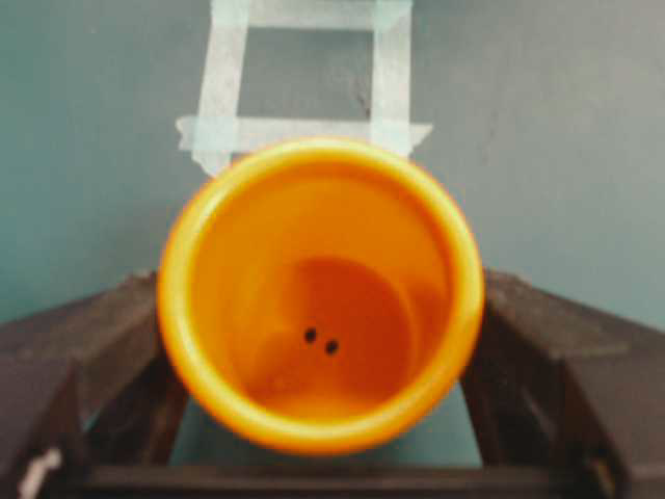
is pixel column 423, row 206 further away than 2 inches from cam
yes
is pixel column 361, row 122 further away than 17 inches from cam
no
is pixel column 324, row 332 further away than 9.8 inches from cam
no
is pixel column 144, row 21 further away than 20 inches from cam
no
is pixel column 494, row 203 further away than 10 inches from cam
no
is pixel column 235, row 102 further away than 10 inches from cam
no
